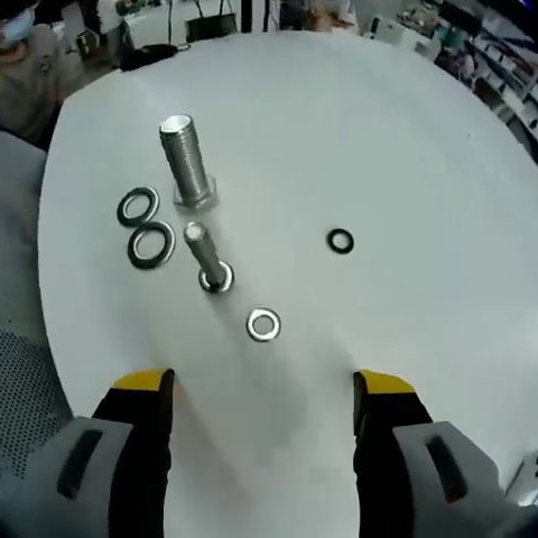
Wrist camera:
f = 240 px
### With the small silver washer seen at 260,313 as the fixed target, is the small black washer seen at 334,232 moved down or up in the image? Return JSON.
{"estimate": "down"}

### So the gripper opens to 1.3 in. Is the small silver washer seen at 260,313 too wide for it? Return JSON.
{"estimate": false}

